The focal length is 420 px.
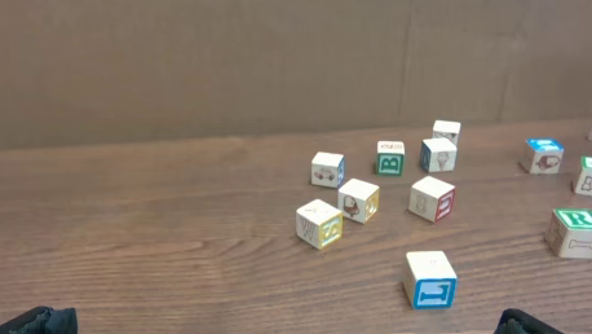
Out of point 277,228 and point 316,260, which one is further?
point 277,228

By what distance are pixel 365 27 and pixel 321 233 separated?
0.33 metres

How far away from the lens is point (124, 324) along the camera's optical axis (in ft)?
1.01

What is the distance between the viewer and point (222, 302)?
12.96 inches

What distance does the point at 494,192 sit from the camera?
0.47 metres

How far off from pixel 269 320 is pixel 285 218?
0.446 ft

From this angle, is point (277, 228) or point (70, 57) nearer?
point (277, 228)

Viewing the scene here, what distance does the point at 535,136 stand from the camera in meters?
0.59

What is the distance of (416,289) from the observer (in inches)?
12.26

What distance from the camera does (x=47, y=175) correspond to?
21.02 inches

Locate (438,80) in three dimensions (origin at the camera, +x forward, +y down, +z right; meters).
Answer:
(0.615, -0.121, 0.201)

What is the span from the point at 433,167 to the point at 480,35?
0.698ft

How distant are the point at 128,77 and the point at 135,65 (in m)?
0.02

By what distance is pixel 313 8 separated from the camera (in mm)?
568

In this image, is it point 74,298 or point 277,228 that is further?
point 277,228

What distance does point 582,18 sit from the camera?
0.58 metres

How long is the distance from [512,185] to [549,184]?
4.1 centimetres

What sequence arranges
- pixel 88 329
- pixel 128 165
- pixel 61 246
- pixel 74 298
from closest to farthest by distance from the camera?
pixel 88 329, pixel 74 298, pixel 61 246, pixel 128 165

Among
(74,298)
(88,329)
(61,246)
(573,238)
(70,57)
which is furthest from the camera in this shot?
(70,57)

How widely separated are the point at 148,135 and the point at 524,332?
2.119ft

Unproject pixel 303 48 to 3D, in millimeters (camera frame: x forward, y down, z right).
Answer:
(593, -164, 9)

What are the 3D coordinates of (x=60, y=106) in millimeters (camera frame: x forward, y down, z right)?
(639, -95, -372)

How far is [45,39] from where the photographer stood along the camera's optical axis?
1.940 feet
